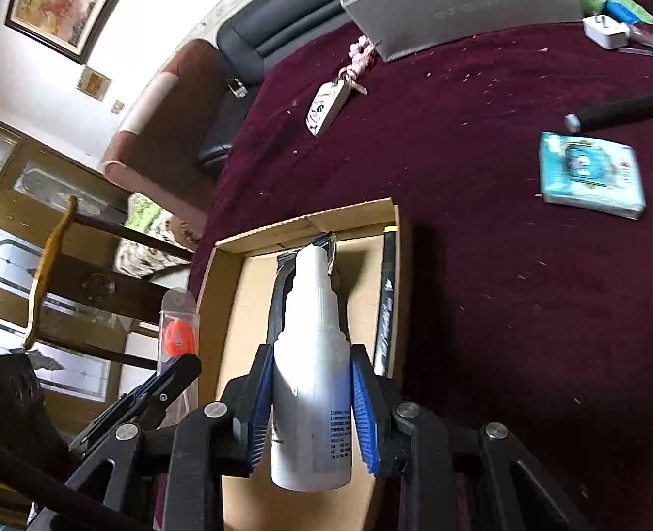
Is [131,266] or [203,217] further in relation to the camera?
[131,266]

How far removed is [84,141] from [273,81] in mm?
2846

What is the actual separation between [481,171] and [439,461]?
0.666 ft

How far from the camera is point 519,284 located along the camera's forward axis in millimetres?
155

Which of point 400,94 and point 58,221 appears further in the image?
point 58,221

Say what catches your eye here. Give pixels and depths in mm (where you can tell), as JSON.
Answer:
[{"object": "black stick", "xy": [619, 108]}, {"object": "case", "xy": [179, 329], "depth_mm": 184}, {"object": "tissue pack", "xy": [591, 182]}, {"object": "white spray bottle", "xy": [315, 363], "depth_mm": 97}, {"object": "box", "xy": [227, 276], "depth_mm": 304}]

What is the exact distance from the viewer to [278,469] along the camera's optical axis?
88 millimetres

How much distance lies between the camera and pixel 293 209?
0.306 meters

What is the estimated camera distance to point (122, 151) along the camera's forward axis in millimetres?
932

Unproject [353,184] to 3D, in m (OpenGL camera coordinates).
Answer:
(0.025, 0.074, -0.267)

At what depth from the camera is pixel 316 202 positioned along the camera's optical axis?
0.947ft

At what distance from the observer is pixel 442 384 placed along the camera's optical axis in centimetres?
16.2

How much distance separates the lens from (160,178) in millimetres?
1090

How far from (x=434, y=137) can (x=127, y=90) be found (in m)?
2.370

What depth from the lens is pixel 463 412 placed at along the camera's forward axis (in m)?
0.147

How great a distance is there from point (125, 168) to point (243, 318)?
108.9 cm

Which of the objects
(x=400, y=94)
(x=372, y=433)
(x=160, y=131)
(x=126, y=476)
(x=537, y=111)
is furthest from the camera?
(x=160, y=131)

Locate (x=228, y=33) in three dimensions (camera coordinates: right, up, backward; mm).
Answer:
(-465, 1170, -1094)
